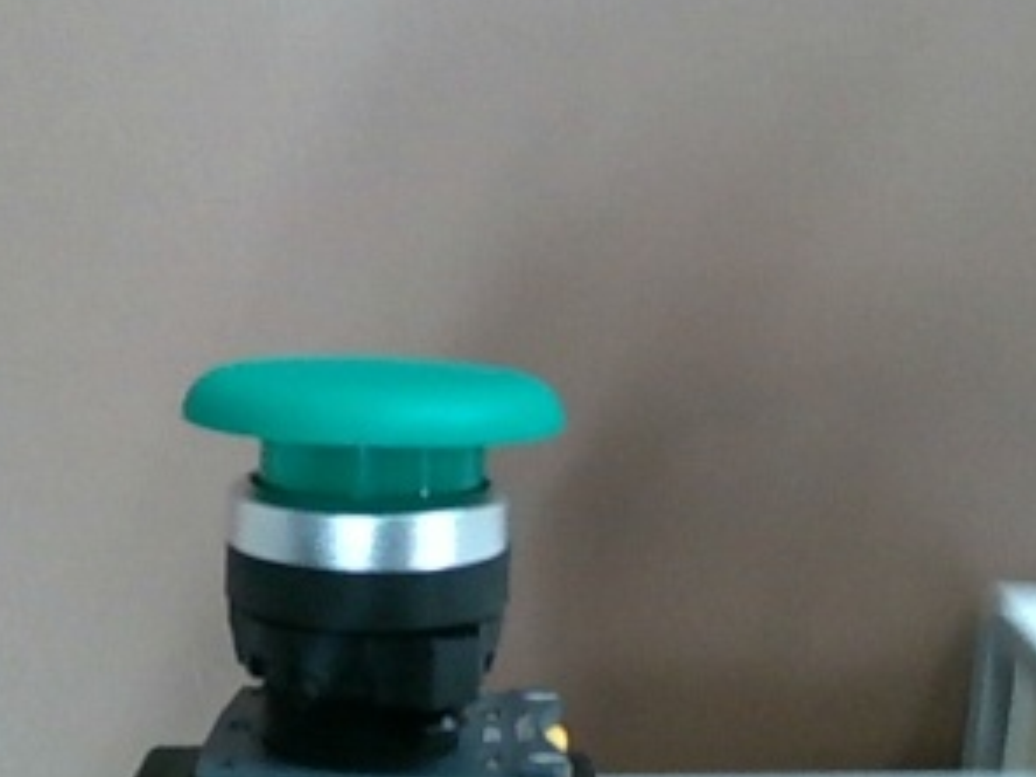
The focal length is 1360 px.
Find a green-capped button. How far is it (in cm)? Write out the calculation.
Pixel: (358, 432)
Edges: (246, 434), (551, 434)
Size in pixels = 551 − 246 = 305 px
Real size ≈ 3.2 cm
Distance from the camera = focal length × real size / size in pixels = 1360 × 3.2 / 305 = 14.3 cm
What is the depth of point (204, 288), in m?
0.362
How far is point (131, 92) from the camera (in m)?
0.349
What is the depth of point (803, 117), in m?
0.350
